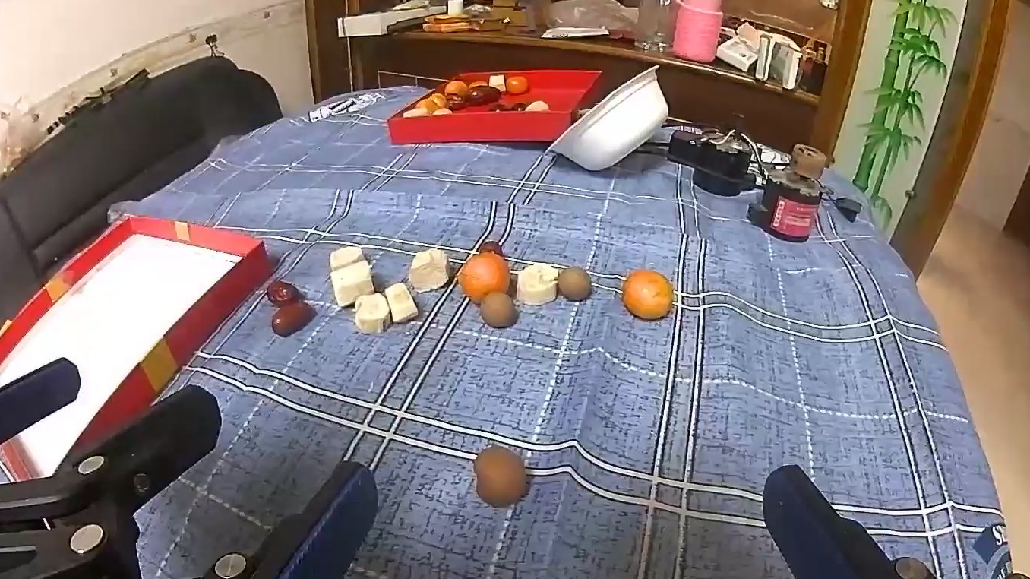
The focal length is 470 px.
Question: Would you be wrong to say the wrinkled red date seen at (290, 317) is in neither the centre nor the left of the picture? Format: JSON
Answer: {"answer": "yes"}

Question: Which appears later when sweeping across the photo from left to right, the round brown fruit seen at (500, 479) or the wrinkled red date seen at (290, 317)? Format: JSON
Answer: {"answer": "the round brown fruit"}

